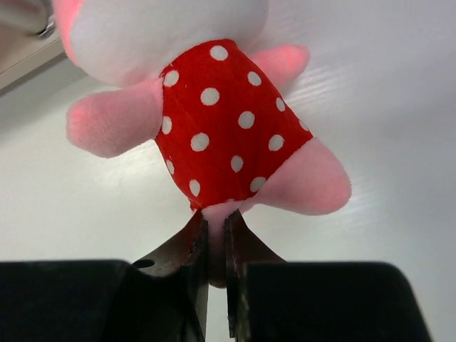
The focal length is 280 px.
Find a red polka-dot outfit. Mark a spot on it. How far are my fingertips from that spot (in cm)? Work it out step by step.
Where the fingertips would meet: pixel (219, 209), depth ≈ 14.9 cm
Red polka-dot outfit: pixel (230, 131), depth ≈ 11.7 cm
Forward = object depth - fingertip depth = 11.7 - 14.9 = -3.2 cm
Right of the fingertips ≈ 0.6 cm
Down from the fingertips ≈ -3.6 cm
Distance = √(forward² + right² + down²) = √((-3.2)² + 0.6² + (-3.6)²) = 4.9 cm
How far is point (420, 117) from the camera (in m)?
0.211
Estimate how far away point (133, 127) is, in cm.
11.7
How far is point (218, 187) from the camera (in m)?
0.122
